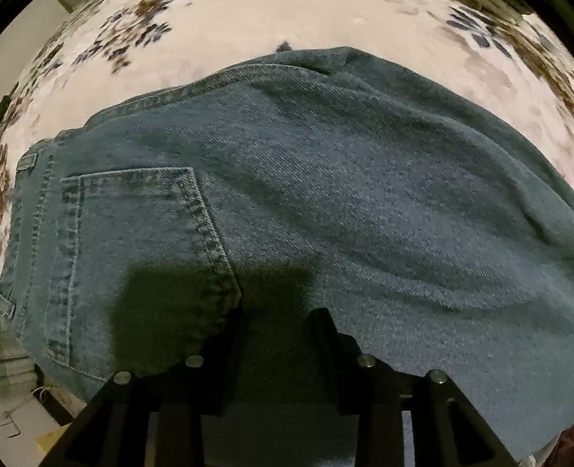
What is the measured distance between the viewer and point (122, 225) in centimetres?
10.5

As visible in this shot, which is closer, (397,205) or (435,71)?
(397,205)

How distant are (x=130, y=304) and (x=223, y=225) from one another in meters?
0.062

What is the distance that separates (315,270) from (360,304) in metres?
0.026

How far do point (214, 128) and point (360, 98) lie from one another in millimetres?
75

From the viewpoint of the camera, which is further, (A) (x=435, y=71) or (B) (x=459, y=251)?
(A) (x=435, y=71)

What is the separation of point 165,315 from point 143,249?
34 mm

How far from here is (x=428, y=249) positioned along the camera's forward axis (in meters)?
0.100

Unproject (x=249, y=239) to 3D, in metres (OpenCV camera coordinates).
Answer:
(-0.017, 0.003, 0.107)

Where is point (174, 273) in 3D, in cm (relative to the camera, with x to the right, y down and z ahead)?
(-5.2, 1.8, 10.2)

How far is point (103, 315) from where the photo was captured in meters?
0.096

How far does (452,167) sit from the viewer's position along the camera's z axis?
0.107 meters

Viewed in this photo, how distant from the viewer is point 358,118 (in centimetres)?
11.0

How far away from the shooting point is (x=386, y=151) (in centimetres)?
11.1

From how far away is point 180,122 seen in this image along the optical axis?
10.9cm

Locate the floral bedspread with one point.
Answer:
[235, 30]

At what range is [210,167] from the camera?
0.108 metres
